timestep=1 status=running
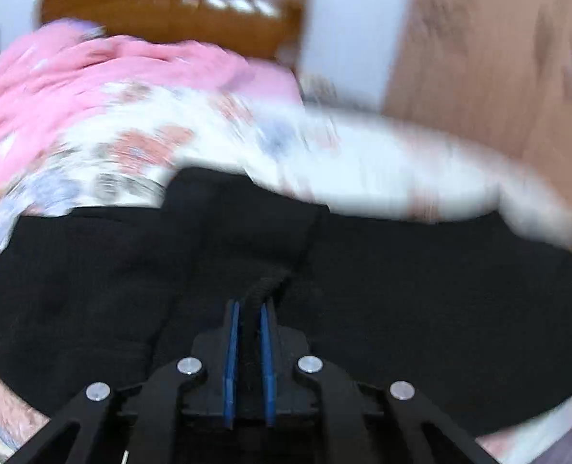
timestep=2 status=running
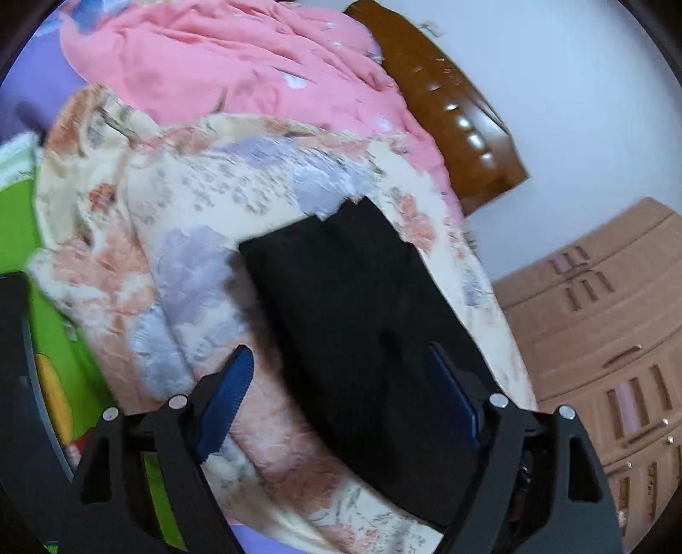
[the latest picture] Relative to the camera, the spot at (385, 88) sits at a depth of 106.2 centimeters.
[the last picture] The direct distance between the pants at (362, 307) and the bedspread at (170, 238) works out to 11.2 centimeters.
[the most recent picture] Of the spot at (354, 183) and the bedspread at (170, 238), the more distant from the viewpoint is the spot at (354, 183).
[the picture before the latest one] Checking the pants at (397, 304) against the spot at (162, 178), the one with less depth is the pants at (397, 304).
